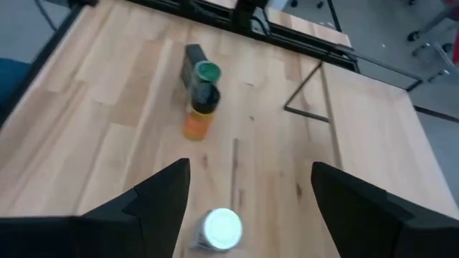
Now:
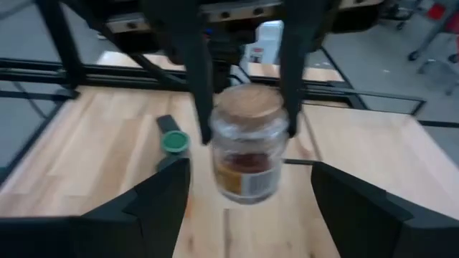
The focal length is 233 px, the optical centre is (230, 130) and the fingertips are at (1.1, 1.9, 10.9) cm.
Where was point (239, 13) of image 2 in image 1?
out of view
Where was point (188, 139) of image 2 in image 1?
[219, 71]
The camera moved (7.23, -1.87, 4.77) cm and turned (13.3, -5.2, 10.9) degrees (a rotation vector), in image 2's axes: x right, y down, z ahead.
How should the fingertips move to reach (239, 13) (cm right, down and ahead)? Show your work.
Same point in image 1: out of view, so can't triangulate
Estimated depth ≈ 14.1 cm
Right of the camera = (x − centre x) × depth ÷ focal length = (239 − 230) × 14.1 ÷ 233 = 0.5 cm
Down from the camera = (y − centre y) × depth ÷ focal length = (13 − 130) × 14.1 ÷ 233 = -7.1 cm
Offset = (right, down, depth) − fingertips = (0.5, -7.1, 14.1) − (1.1, 1.9, 10.9) = (-0.6, -9.0, 3.2) cm
Would closing now pinch that exact spot? no
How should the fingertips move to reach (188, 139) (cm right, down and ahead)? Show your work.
Same point in image 1: (219, 71)
Lens distortion: small
With the camera's turn undone = (219, 71) rotated by (-13.3, 5.2, -10.9) degrees = (235, 127)
Shift in x = 235 − 188 = 47 px
Pixels from centre = 235 − 230 = 5 px
Depth = (focal length × move right − pixels from centre × move ahead) ÷ shift = (233 × 7.23 − 5 × 4.77) ÷ 47 = (1684.59 − 23.85) ÷ 47 = 1660.74 ÷ 47 = 35.3 cm
Right of the camera = (x − centre x) × depth ÷ focal length = (188 − 230) × 35.3 ÷ 233 = -6.4 cm
Down from the camera = (y − centre y) × depth ÷ focal length = (139 − 130) × 35.3 ÷ 233 = 1.4 cm
Offset = (right, down, depth) − fingertips = (-6.4, 1.4, 35.3) − (1.1, 1.9, 10.9) = (-7.5, -0.5, 24.4) cm
Would closing now pinch that exact spot? no
